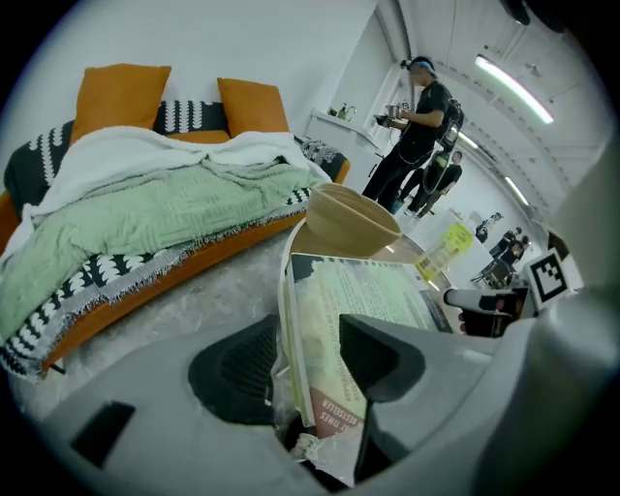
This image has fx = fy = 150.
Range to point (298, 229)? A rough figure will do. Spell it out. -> Two hundred ninety-eight millimetres
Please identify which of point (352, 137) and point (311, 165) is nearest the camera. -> Point (311, 165)
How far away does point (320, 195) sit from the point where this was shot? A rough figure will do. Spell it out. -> Two hundred sixty millimetres
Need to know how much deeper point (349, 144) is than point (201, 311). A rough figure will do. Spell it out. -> Five hundred seventy-nine millimetres
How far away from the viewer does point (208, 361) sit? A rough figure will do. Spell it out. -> Forty millimetres
